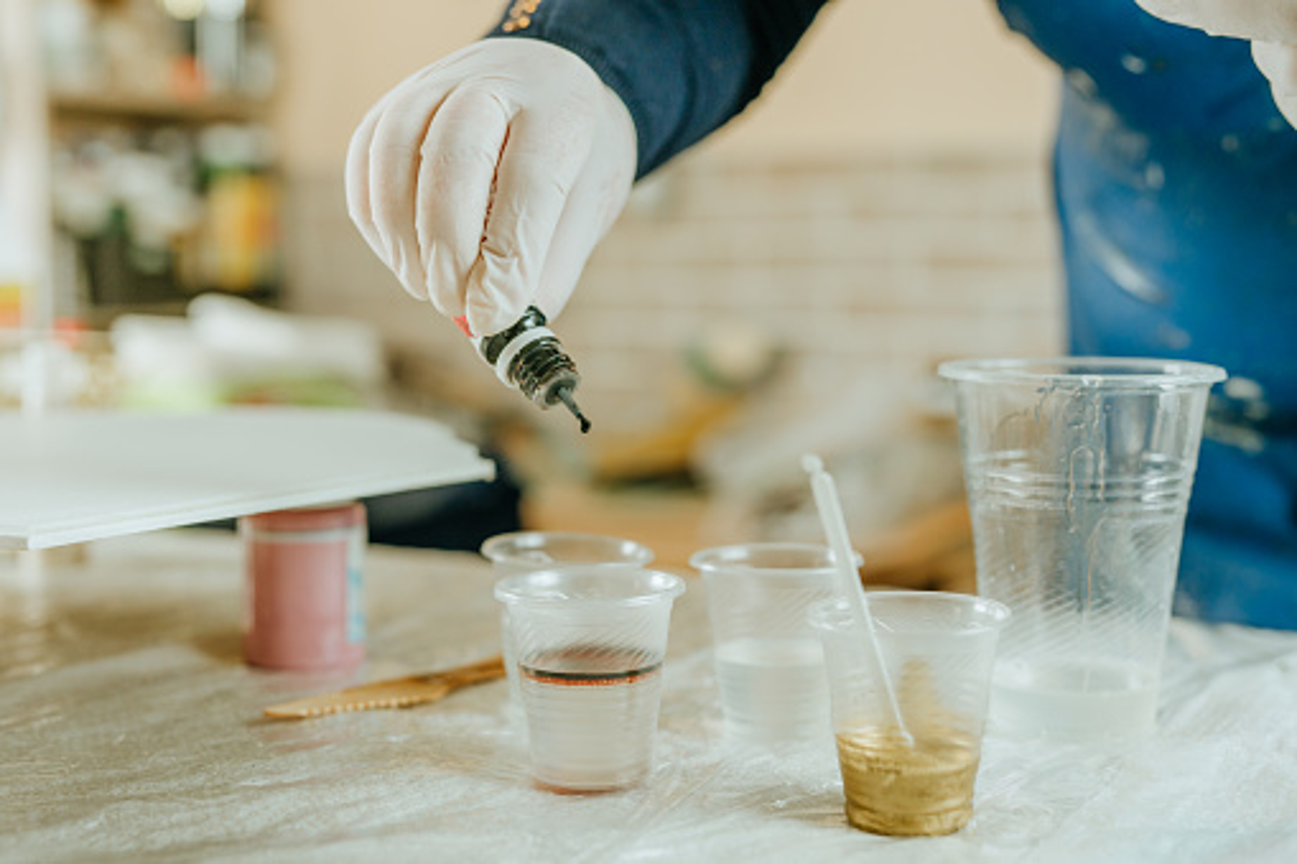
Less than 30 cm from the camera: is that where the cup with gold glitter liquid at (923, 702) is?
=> No.
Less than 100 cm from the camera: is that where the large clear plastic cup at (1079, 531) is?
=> Yes.
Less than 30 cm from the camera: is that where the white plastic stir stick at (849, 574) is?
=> No.
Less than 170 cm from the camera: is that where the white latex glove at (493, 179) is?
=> Yes.
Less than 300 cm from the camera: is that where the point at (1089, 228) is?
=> Yes.
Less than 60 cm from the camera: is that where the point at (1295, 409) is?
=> No.
